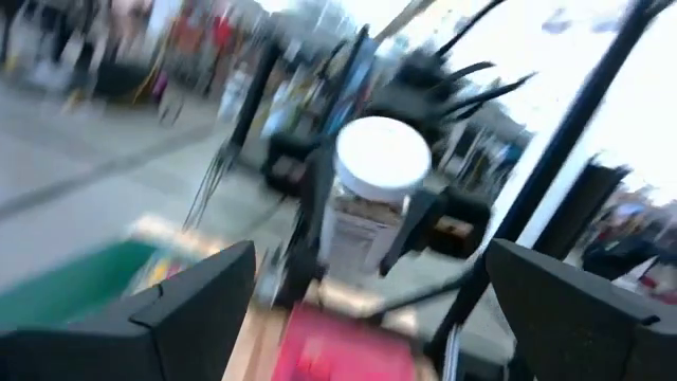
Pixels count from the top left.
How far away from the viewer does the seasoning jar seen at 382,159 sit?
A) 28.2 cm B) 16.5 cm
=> B
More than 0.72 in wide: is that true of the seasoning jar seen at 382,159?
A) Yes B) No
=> A
